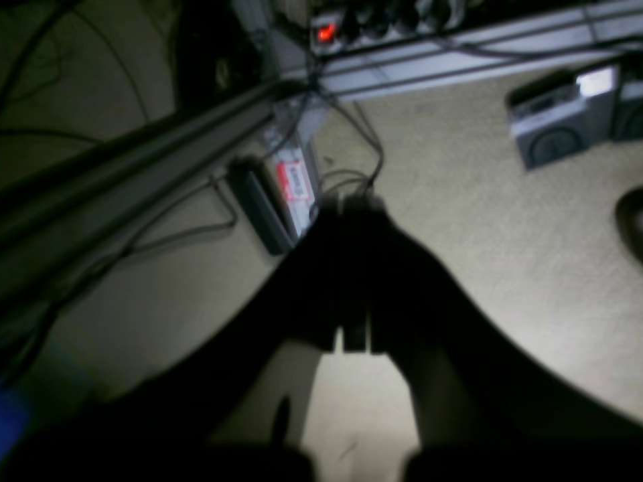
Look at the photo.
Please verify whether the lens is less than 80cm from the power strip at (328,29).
Yes
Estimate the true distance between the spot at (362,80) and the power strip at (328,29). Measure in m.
Approx. 0.08m
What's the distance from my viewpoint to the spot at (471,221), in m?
Approx. 0.66m
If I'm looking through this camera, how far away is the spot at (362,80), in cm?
Approx. 54cm
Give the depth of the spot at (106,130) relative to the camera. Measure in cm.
Approx. 77cm
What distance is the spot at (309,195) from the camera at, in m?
Approx. 0.69m
